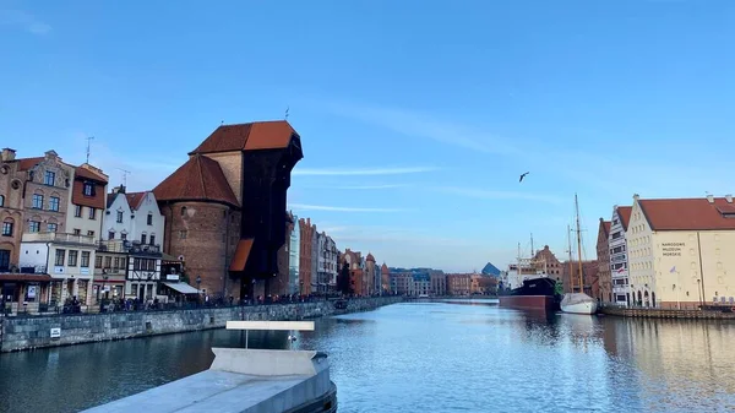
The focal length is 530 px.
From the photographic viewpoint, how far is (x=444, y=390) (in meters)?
28.3

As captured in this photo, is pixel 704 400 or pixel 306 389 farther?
pixel 704 400

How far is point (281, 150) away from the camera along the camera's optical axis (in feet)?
258

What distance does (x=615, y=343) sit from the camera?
159 ft

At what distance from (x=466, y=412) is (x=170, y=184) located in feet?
199

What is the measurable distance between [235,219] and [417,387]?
53427 mm

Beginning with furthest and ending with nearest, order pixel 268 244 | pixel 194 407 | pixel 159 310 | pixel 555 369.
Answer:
1. pixel 268 244
2. pixel 159 310
3. pixel 555 369
4. pixel 194 407

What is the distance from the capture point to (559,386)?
29188 mm

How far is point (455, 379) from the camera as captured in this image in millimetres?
31578

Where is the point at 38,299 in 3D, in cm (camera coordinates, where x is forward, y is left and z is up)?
(4634, 2881, -815)

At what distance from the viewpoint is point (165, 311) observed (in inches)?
2046

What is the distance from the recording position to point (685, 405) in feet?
79.3

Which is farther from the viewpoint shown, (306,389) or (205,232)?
(205,232)

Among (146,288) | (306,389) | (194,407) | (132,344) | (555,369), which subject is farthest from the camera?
(146,288)

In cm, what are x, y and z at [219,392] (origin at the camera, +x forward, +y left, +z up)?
(1812, 506, -638)

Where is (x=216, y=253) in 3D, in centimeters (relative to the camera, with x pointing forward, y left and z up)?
(7012, 2005, -617)

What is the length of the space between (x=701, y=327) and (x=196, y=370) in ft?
205

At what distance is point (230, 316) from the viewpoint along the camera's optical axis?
206 ft

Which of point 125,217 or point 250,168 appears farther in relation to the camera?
point 250,168

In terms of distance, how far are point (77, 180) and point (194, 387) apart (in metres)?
44.9

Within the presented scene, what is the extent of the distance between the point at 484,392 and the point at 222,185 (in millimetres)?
57243

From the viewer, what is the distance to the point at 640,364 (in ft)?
118

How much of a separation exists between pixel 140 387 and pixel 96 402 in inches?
127
